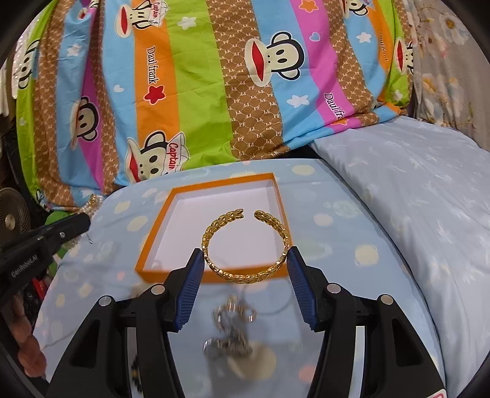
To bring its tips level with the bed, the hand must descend 9.8cm.
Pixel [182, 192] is 1.6cm above the bed.
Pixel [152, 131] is 12.7cm above the bed.
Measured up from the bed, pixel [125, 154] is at 8.9cm.
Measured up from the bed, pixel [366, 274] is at 0.0cm.
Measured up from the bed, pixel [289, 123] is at 7.5cm.
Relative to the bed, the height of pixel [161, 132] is 11.2cm.
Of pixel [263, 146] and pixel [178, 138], pixel [263, 146] is lower.
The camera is 20.5cm above the bed.
